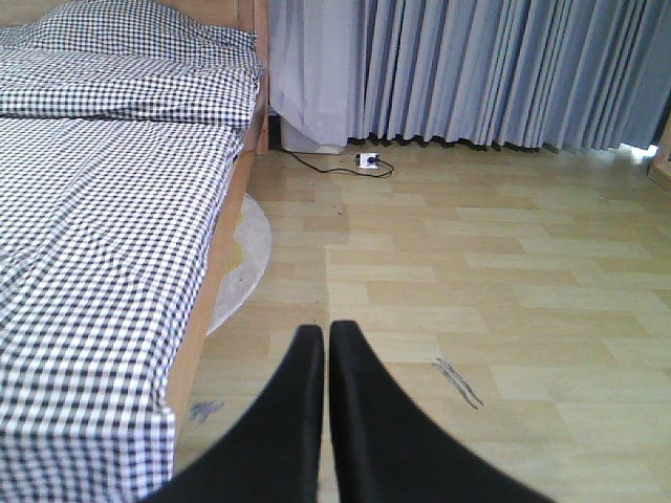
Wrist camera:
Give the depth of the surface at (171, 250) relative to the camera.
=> Approximately 0.97 meters.
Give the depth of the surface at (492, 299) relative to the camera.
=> Approximately 1.72 meters.
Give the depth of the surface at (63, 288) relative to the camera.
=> Approximately 0.84 meters.
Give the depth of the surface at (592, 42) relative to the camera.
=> Approximately 2.65 meters.
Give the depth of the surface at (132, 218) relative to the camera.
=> Approximately 1.05 meters.
